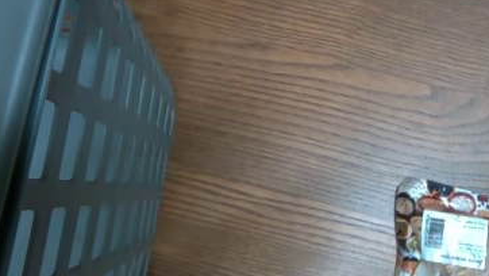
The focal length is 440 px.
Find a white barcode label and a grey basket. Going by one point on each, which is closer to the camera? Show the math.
White barcode label: at (453, 232), depth ≈ 33.9 cm
Grey basket: at (24, 92), depth ≈ 10.7 cm
Comparison: 10.7 < 33.9
Closer to the camera: grey basket
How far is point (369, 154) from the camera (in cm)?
37.8
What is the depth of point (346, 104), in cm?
38.1
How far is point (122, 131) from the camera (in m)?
0.216
